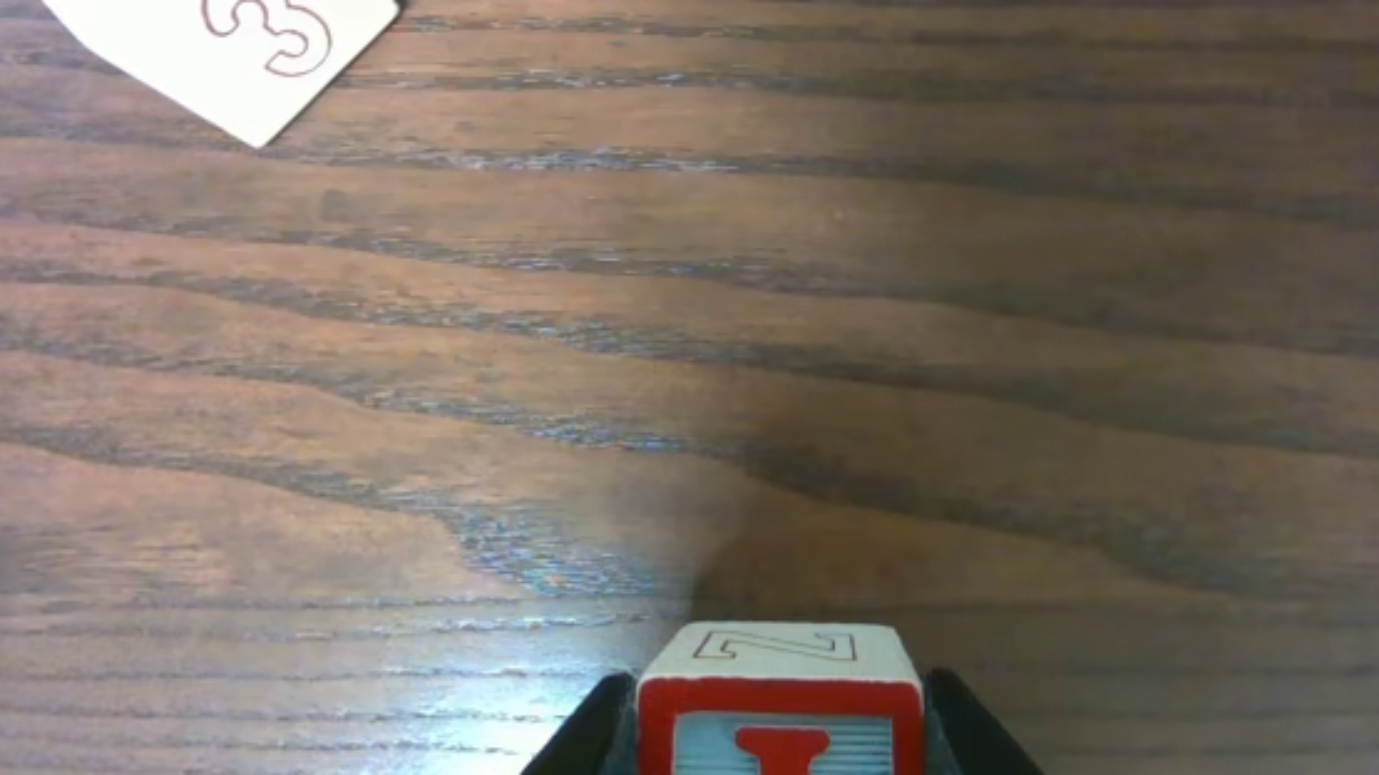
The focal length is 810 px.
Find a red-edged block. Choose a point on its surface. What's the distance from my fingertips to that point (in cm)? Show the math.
Where the fingertips would meet: pixel (763, 739), depth ≈ 9.5 cm
Red-edged block: pixel (769, 696), depth ≈ 8.0 cm
Ahead = object depth - fingertip depth = 8.0 - 9.5 = -1.5 cm
Right of the fingertips ≈ 0.1 cm
Down from the fingertips ≈ -1.0 cm
Total distance = √(ahead² + right² + down²) = √((-1.5)² + 0.1² + (-1.0)²) = 1.8 cm
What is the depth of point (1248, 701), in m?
0.108
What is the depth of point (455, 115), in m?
0.118
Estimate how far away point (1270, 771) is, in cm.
10.8
